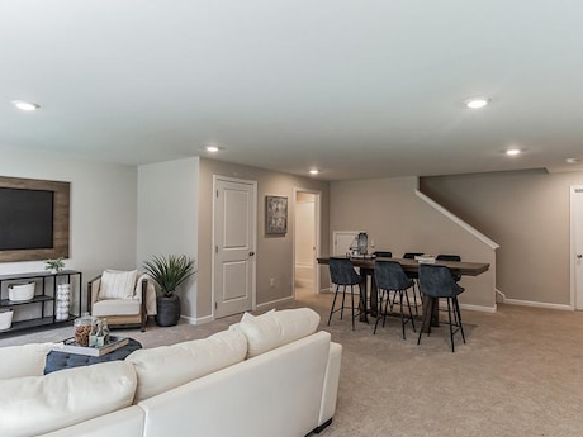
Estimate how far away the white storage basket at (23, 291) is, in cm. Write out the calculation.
Edges: (8, 293), (35, 290)
True size ≈ 31.3 cm
Size in pixels = sqrt((35 - 8)^2 + (293 - 290)^2) = 27 px
Focal length ≈ 400 px
Distance = focal length * true size / size in pixels = 400 * 31.3 / 27 = 463.7 cm
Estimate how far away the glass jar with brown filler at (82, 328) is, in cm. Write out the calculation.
Edges: (87, 314), (82, 346)
True size ≈ 24.0 cm
Size in pixels = sqrt((87 - 82)^2 + (346 - 314)^2) = 32 px
Distance = focal length * true size / size in pixels = 400 * 24.0 / 32 = 300.0 cm
